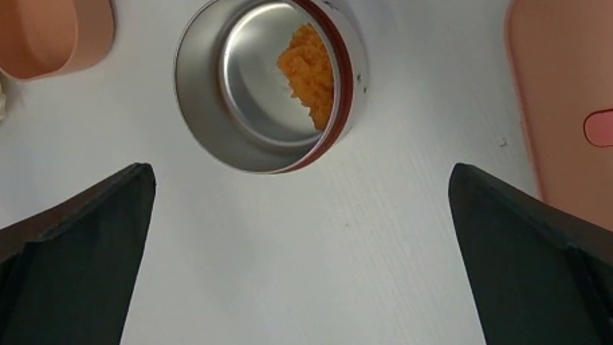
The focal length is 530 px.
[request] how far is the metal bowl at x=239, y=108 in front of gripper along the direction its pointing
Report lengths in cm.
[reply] Roughly 16 centimetres.
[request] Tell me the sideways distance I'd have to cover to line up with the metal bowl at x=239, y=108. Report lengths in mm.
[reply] Roughly 44 millimetres to the left for the metal bowl at x=239, y=108.
